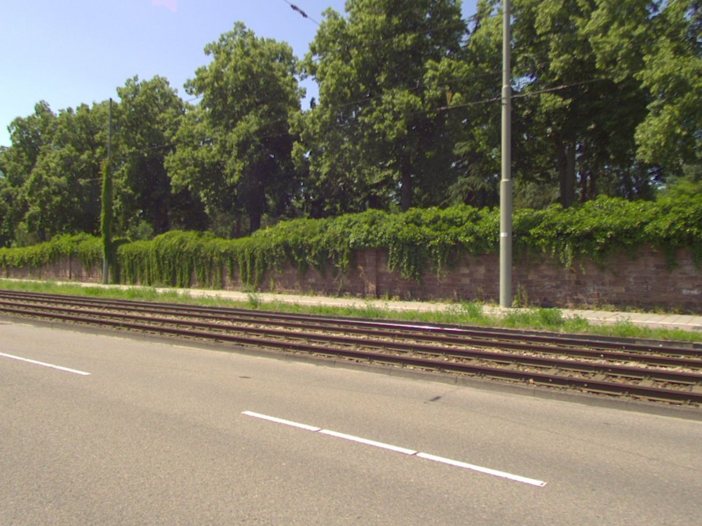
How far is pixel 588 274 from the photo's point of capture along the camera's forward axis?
60.1 feet

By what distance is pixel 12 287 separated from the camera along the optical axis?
96.8ft

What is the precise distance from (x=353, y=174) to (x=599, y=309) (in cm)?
1729

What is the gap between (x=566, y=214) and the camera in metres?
18.2

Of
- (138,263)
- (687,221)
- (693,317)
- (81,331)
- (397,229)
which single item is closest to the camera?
(81,331)

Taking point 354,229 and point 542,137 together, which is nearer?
point 354,229

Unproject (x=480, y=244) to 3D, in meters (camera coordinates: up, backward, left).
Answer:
(0.62, -20.14, -4.37)

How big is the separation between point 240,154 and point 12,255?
3171 cm

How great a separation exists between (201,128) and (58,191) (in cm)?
2996

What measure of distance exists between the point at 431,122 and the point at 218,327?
602 inches

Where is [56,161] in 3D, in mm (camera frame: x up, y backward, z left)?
(8583, -47484, 25562)

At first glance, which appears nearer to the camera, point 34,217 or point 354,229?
point 354,229

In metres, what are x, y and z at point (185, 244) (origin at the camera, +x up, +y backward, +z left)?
(0.97, -30.91, 9.15)

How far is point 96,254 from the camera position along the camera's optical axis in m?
38.5

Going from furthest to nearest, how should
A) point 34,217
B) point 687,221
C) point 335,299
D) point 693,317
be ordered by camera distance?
point 34,217 > point 335,299 > point 687,221 > point 693,317

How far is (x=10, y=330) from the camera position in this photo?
11235 millimetres

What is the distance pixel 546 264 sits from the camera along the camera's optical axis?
1897 centimetres

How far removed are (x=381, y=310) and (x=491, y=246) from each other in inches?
222

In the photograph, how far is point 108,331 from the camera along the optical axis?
11447 millimetres

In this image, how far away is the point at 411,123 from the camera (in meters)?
25.0

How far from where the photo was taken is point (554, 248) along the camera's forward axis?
18.7 metres

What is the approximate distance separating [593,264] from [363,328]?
8.73 metres

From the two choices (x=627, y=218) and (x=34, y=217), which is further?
(x=34, y=217)
